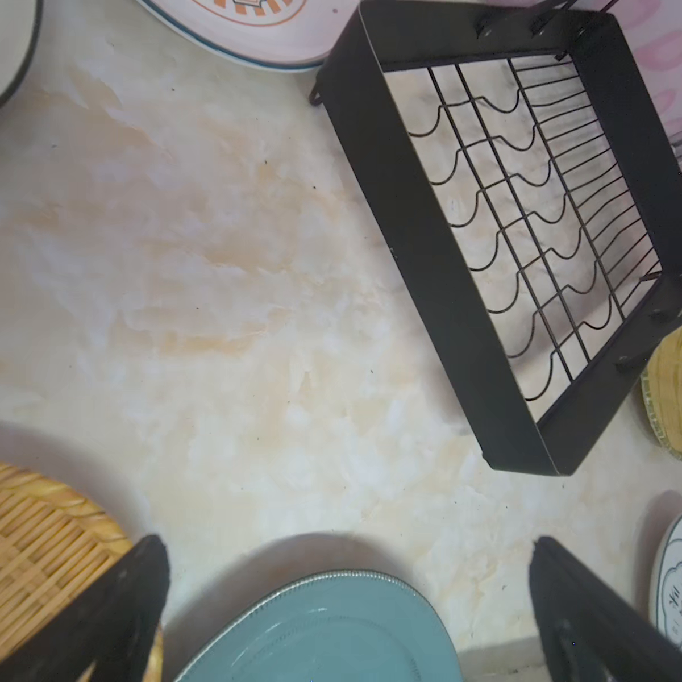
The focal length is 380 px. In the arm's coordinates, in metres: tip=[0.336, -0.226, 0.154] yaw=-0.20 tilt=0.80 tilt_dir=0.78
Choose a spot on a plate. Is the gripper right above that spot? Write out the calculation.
Plate: pixel (345, 626)
Where the gripper would land: (214, 477)
Offset right in the image ≈ 0.081 m
Offset up in the image ≈ -0.088 m
Image right, in the arm's axes = (cos(yaw), sin(yaw)) = (cos(-0.20), sin(-0.20)) = (0.980, -0.199)
Image up, in the arm's axes = (-sin(yaw), cos(yaw)) = (0.199, 0.980)
Move = offset right × image right + offset up × image up = 0.081 × (0.980, -0.199) + (-0.088) × (0.199, 0.980) = (0.062, -0.102) m
Goal = tip + move = (0.336, -0.226) + (0.062, -0.102) = (0.398, -0.328) m
Length of the move = √(0.062² + (-0.102)²) = 0.119 m
Lined up (within 0.02 m)? 0.119 ≥ 0.02, so no
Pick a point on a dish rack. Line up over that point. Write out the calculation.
Dish rack: pixel (543, 166)
Where the gripper would land: (214, 477)
Offset right in the image ≈ 0.316 m
Offset up in the image ≈ 0.270 m
Image right, in the arm's axes = (cos(yaw), sin(yaw)) = (cos(-0.20), sin(-0.20)) = (0.980, -0.199)
Image up, in the arm's axes = (-sin(yaw), cos(yaw)) = (0.199, 0.980)
Move = offset right × image right + offset up × image up = 0.316 × (0.980, -0.199) + 0.270 × (0.199, 0.980) = (0.363, 0.202) m
Goal = tip + move = (0.336, -0.226) + (0.363, 0.202) = (0.699, -0.024) m
Length of the move = √(0.363² + 0.202²) = 0.415 m
Already lined up (within 0.02 m)? 0.415 ≥ 0.02, so no
